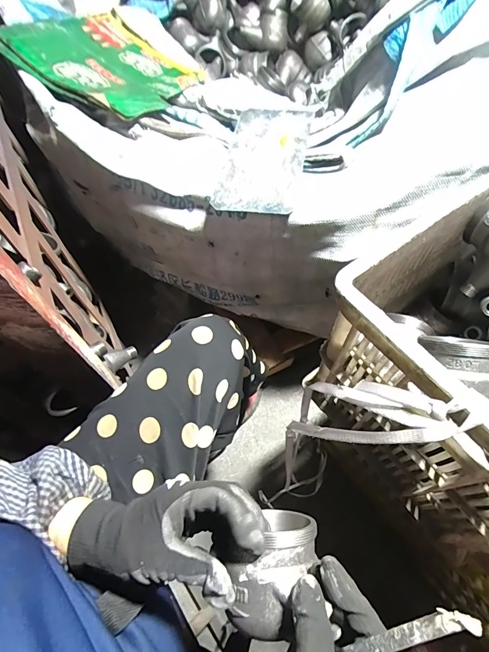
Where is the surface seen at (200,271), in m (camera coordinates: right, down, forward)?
(-0.078, -0.098, 0.650)

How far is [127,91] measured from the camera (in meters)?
0.667

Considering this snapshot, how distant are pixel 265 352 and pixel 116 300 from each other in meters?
0.550

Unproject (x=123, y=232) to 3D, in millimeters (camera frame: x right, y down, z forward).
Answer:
(-213, -165, 648)

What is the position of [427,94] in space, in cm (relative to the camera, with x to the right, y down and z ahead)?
(27.5, -34.1, 51.1)

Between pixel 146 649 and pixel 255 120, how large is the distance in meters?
0.676

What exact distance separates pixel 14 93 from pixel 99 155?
0.563ft

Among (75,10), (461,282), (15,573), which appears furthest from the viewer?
(75,10)

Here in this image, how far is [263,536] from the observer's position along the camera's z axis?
25.3cm

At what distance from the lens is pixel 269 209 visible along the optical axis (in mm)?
474

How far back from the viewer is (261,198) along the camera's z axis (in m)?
0.489

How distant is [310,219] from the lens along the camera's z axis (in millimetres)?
487

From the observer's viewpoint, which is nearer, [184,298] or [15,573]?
[15,573]

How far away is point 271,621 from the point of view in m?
0.237

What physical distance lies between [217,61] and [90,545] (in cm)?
105.3

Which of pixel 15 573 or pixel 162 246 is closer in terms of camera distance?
pixel 15 573

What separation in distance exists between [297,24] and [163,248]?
778mm

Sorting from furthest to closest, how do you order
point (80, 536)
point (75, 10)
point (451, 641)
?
point (75, 10) > point (451, 641) > point (80, 536)

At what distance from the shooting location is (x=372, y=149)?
0.525 m

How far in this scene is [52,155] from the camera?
639 mm

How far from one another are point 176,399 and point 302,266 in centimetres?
29.8

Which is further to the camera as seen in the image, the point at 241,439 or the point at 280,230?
the point at 241,439

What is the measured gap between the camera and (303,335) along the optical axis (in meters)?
0.813
